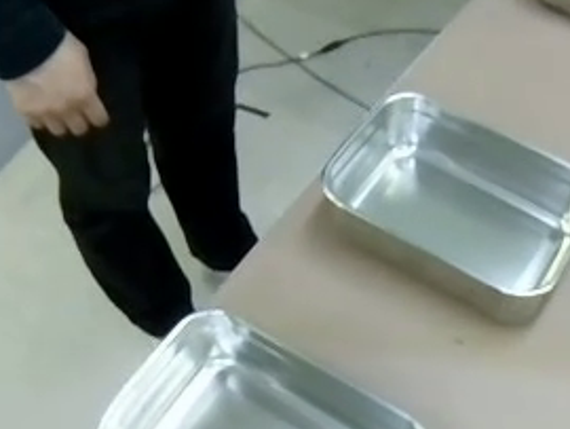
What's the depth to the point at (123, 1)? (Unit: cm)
Close to 83.2 cm.

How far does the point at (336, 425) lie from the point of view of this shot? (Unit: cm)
It's about 48.9 cm away.

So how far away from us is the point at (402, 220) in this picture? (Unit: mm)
Somewhere near 589 mm.

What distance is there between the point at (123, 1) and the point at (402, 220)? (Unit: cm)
Around 44.0 cm.

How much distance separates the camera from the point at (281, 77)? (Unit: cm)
I'd say 196.3 cm.

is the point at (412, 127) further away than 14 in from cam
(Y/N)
Y

